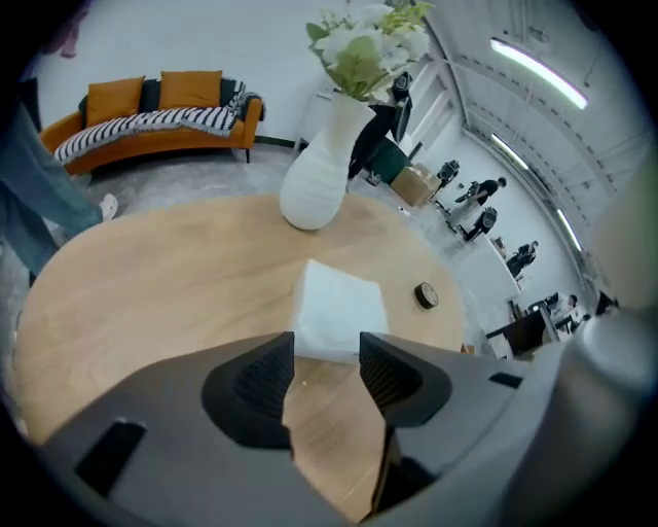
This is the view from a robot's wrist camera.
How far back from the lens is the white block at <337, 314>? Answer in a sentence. The white block at <337, 314> has a depth from the camera of 0.14 m.
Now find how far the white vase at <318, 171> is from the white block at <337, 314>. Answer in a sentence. Taking depth into account, the white block at <337, 314> and the white vase at <318, 171> are 0.18 m apart.
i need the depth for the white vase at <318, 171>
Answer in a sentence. The camera is separated from the white vase at <318, 171> by 0.19 m.
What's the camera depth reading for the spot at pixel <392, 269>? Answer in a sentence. The spot at pixel <392, 269> appears at a camera distance of 0.31 m.
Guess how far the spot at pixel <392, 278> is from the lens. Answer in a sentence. Along the camera's viewing axis, the spot at pixel <392, 278> is 0.29 m out.
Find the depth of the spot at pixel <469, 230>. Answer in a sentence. The estimated depth of the spot at pixel <469, 230> from the camera is 4.04 m.
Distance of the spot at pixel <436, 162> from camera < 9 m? yes
